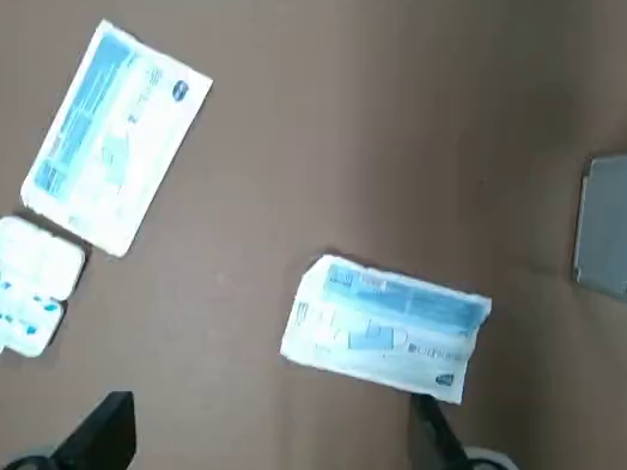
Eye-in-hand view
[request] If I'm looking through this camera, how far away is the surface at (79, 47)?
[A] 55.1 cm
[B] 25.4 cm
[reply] [A] 55.1 cm
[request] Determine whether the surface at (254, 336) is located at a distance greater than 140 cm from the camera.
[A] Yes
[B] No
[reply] [B] No
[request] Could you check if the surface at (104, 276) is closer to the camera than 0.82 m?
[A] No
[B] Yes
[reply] [B] Yes
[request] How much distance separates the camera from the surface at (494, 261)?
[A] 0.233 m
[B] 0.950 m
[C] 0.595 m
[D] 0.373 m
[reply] [C] 0.595 m
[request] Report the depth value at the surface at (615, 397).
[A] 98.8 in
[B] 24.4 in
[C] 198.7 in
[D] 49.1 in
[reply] [B] 24.4 in
